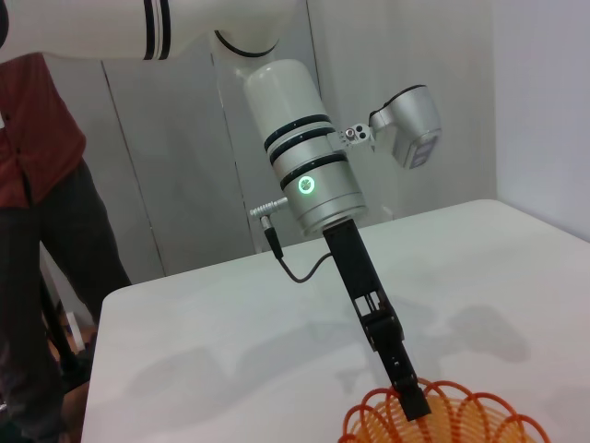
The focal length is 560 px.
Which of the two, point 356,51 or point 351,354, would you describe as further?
point 356,51

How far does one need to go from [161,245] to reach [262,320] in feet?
4.782

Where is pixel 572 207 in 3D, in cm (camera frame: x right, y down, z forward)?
(34.4, -2.0, 71.5)

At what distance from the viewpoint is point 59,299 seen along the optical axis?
1962mm

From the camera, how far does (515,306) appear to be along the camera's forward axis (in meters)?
0.587

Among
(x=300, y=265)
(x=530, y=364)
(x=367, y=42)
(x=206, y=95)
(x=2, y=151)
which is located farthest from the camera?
(x=206, y=95)

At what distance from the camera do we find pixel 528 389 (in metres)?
0.471

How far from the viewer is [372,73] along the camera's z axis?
1.329 meters

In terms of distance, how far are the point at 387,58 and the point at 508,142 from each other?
50.6 cm

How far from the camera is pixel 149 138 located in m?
1.849

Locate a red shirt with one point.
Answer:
(38,175)

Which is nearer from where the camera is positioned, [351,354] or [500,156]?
[351,354]

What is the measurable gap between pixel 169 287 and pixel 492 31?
565 millimetres

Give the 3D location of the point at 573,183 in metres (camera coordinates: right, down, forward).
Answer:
(0.339, -0.050, 0.701)

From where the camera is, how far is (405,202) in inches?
52.41

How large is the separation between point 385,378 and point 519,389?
112 mm

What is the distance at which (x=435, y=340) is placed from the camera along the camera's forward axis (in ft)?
1.808

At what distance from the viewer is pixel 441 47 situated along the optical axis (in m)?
1.005
